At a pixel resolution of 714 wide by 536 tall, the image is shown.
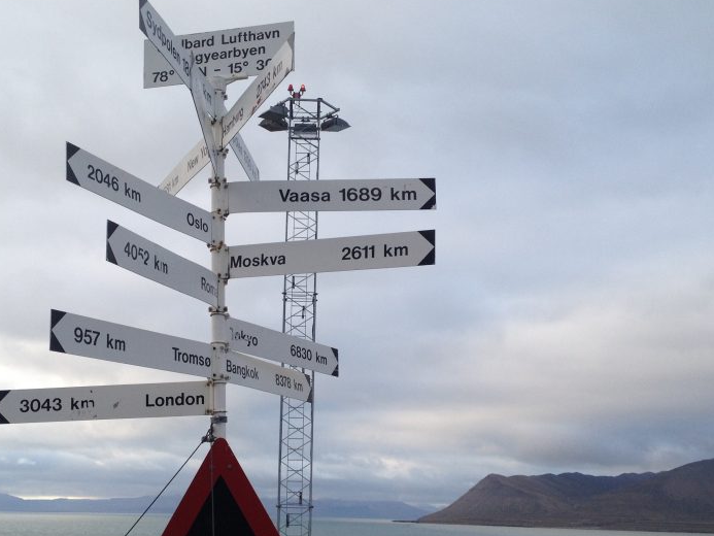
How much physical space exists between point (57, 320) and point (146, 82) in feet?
9.40

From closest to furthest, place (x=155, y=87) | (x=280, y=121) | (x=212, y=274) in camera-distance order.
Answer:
(x=212, y=274)
(x=155, y=87)
(x=280, y=121)

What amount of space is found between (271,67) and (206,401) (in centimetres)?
254

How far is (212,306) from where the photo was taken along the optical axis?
5767 mm

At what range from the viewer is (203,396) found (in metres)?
5.41

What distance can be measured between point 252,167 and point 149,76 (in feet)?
3.78

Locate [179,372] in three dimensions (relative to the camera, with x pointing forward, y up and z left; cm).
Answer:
(528, -69, 116)

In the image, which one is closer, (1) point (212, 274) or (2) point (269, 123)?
(1) point (212, 274)

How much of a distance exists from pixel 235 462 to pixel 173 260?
4.63 feet

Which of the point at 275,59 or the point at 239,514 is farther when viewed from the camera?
the point at 275,59

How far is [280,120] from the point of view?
65.9ft

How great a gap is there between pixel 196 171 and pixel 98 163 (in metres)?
1.39

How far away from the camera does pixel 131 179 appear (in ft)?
17.7

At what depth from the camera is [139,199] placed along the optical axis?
5.44m

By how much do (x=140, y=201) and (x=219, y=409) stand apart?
1.50 metres

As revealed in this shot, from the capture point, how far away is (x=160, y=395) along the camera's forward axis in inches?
207

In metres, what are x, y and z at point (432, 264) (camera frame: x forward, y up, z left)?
(5.86, 0.02, -0.53)

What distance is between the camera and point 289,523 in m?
20.7

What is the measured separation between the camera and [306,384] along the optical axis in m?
6.64

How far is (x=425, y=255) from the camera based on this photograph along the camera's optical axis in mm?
5982

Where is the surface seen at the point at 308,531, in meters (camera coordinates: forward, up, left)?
(17.86, -5.82, 1.07)

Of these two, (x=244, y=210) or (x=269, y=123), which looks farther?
(x=269, y=123)

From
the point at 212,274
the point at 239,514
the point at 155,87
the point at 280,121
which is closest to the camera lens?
the point at 239,514
